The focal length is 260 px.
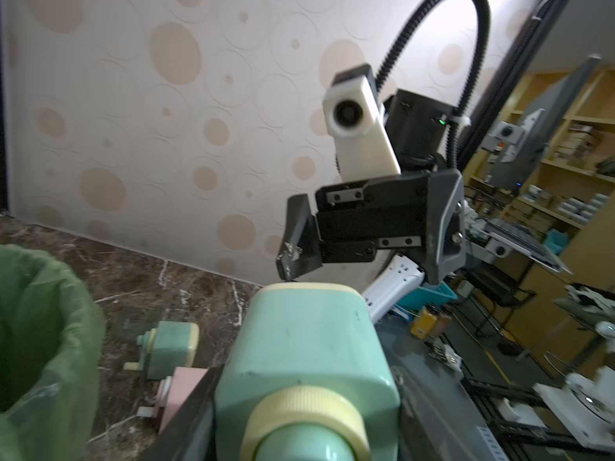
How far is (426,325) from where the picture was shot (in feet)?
2.683

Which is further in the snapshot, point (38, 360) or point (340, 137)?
point (38, 360)

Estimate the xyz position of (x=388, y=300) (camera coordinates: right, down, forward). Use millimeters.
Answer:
(154, 125, 508)

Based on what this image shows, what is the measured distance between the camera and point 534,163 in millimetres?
495

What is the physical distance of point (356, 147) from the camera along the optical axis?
0.707 ft

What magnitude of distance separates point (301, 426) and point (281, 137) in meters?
0.630

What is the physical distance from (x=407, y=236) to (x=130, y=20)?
65.5 centimetres

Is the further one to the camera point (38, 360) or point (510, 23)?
point (510, 23)

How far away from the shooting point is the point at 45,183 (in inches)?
24.77

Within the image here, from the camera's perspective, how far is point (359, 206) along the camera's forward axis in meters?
0.237

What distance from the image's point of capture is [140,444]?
1.166ft

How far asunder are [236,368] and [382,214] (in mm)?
184

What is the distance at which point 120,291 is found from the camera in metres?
0.539

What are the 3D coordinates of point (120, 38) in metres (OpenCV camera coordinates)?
(-0.378, -0.364, 0.528)

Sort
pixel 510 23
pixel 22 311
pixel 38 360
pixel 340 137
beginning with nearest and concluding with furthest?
pixel 340 137 < pixel 22 311 < pixel 38 360 < pixel 510 23

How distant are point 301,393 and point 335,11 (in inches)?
26.09

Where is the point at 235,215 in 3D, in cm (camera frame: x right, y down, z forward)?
(-19.6, -3.8, 71.2)

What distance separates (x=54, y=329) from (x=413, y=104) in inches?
15.50

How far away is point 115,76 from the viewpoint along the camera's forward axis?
55.3cm

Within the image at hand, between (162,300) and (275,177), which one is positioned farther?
(275,177)

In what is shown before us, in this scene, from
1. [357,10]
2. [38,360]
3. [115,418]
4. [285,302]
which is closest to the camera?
[285,302]

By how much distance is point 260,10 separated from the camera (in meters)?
0.529

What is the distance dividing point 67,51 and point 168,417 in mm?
672
